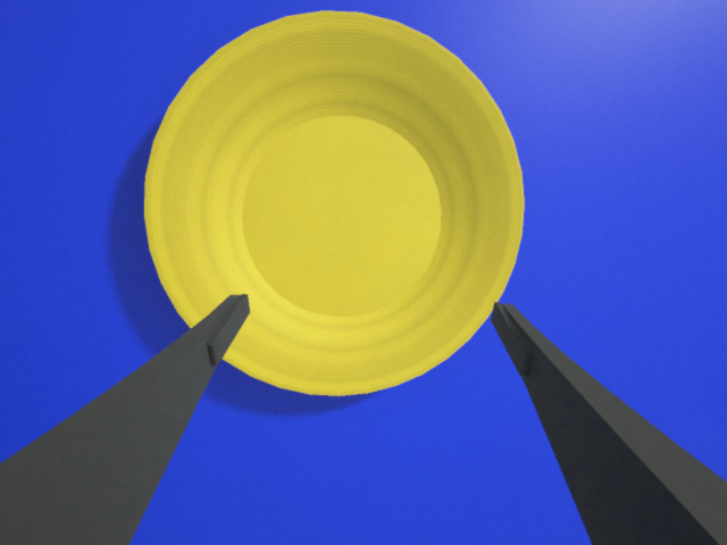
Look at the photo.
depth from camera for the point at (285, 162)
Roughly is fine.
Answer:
21 cm
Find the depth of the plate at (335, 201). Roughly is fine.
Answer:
22 cm
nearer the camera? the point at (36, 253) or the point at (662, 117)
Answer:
the point at (36, 253)
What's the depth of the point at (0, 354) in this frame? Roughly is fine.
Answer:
21 cm
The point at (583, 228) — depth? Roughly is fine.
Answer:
25 cm
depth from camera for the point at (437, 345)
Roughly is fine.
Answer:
23 cm
